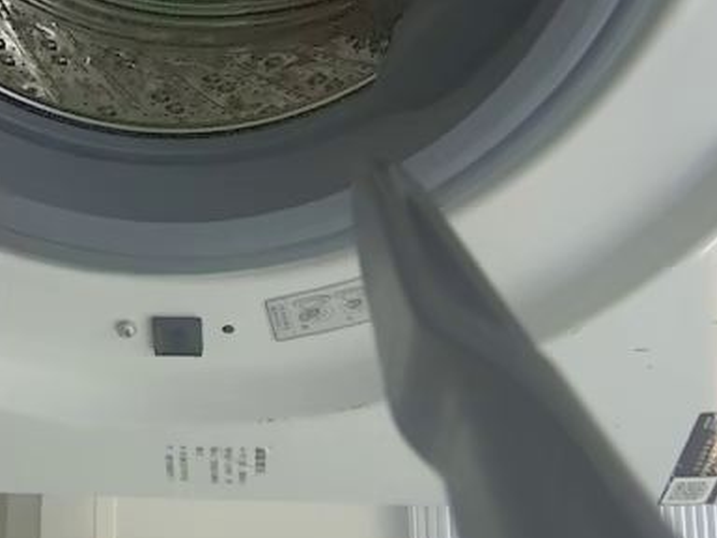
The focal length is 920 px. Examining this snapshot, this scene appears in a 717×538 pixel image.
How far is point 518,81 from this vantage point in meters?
0.335

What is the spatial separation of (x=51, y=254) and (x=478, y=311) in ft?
1.036

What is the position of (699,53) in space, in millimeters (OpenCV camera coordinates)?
(116, -75, 335)

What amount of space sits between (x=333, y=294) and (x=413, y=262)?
0.307 meters

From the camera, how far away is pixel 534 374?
8.4 centimetres

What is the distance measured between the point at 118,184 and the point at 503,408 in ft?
1.073

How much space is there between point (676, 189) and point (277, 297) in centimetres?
16.2

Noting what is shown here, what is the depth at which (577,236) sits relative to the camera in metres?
0.385

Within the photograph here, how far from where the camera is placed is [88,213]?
364mm

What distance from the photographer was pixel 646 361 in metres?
0.413

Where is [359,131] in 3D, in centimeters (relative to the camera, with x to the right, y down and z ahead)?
(0.0, -5.7, 38.9)

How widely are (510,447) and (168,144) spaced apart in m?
0.354

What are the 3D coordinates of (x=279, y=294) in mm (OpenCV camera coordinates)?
(-35, 11, 399)

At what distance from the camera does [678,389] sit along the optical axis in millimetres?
426

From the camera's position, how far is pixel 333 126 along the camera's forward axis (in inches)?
15.89

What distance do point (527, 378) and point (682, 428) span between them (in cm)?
38.6

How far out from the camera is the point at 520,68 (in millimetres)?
333

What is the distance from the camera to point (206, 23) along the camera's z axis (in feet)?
2.398
